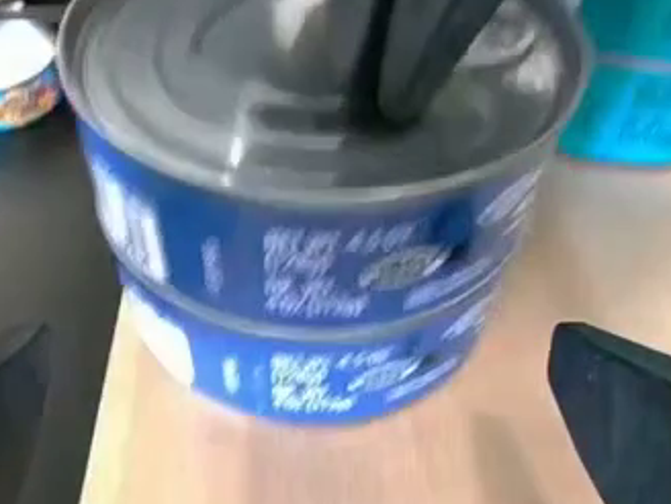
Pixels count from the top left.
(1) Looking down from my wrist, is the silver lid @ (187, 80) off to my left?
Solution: Yes
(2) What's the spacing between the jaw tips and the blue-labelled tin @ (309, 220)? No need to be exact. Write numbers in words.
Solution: Three centimetres
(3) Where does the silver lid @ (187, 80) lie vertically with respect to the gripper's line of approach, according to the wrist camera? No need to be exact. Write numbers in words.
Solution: Four centimetres up
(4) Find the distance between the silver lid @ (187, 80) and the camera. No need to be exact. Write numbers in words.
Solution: Ten centimetres
